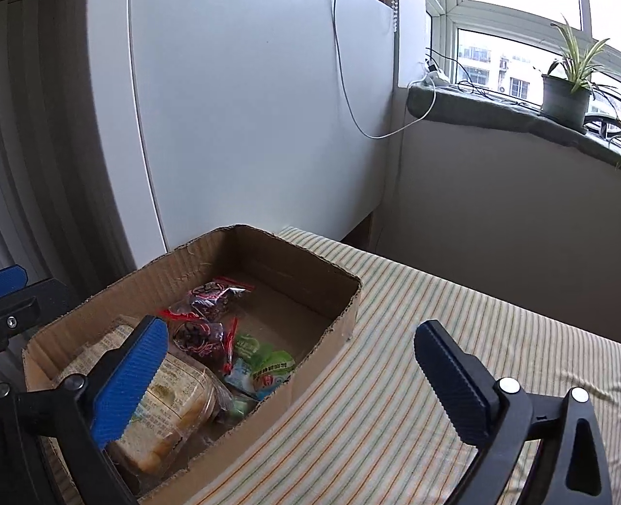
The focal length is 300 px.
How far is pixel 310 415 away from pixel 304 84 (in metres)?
0.379

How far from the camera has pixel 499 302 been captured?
0.292 metres

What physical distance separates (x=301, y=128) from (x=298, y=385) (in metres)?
0.325

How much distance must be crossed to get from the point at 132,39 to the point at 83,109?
0.069 metres

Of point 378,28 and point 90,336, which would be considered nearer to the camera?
point 90,336

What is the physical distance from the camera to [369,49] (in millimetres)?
462

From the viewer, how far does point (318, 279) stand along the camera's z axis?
267 mm

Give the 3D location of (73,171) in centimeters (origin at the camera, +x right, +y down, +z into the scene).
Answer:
(-26.2, -8.7, 24.4)

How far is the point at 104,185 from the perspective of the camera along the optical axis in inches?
7.68

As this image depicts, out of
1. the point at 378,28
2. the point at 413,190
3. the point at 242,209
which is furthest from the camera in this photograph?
the point at 413,190

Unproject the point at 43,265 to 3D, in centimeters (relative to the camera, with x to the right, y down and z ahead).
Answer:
(-31.5, 2.2, 25.0)

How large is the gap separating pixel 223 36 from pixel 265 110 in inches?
4.21

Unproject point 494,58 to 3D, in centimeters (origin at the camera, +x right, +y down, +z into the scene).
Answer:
(84.1, -83.0, 92.8)

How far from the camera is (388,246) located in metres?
0.835

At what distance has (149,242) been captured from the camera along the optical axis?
24.1 centimetres

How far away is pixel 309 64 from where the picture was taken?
0.347 m

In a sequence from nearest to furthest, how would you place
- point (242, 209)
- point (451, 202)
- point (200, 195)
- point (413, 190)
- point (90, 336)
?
1. point (90, 336)
2. point (200, 195)
3. point (242, 209)
4. point (451, 202)
5. point (413, 190)

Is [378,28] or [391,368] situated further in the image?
[378,28]

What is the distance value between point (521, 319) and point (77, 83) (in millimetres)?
482

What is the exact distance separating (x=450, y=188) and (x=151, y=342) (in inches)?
27.68

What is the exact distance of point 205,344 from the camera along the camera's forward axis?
0.214 meters

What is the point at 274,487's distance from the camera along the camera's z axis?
15.1cm

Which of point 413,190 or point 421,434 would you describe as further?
point 413,190
